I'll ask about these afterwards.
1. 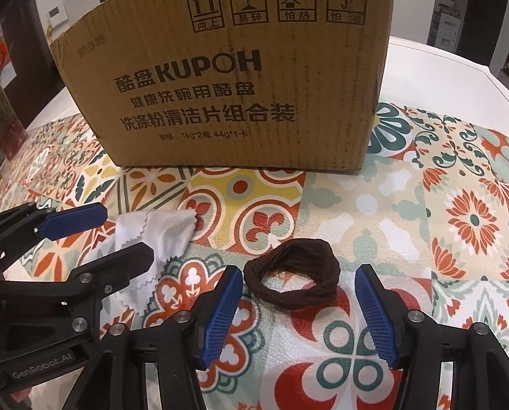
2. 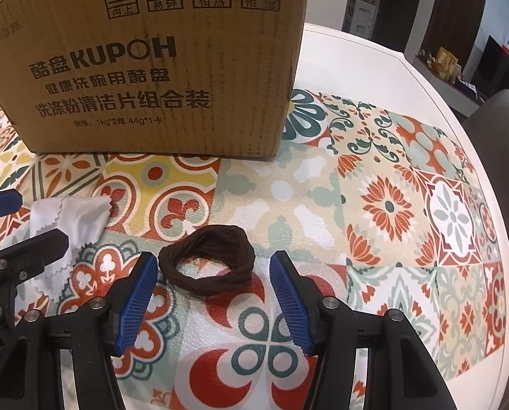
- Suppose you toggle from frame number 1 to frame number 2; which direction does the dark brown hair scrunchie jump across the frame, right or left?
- Left.
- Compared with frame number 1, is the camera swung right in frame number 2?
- Yes.
